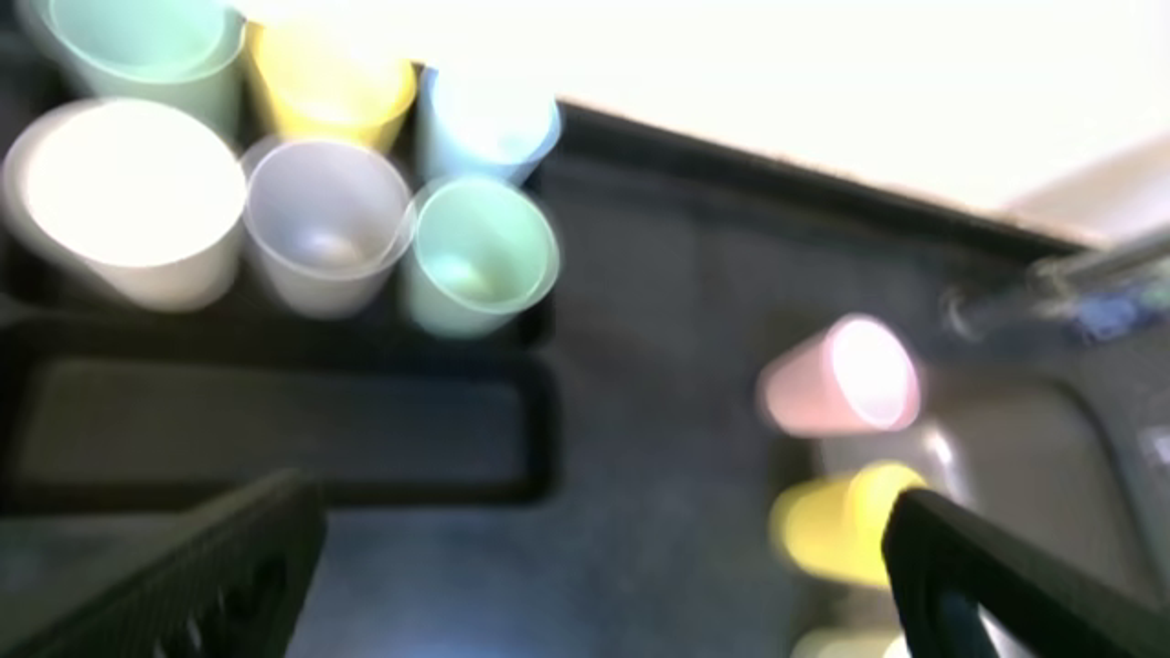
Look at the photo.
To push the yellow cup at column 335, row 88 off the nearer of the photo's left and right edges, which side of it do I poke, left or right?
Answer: right
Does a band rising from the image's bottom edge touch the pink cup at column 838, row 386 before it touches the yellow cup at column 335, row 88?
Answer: yes
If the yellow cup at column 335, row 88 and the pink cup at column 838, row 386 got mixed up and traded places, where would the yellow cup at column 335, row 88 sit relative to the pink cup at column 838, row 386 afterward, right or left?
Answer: right
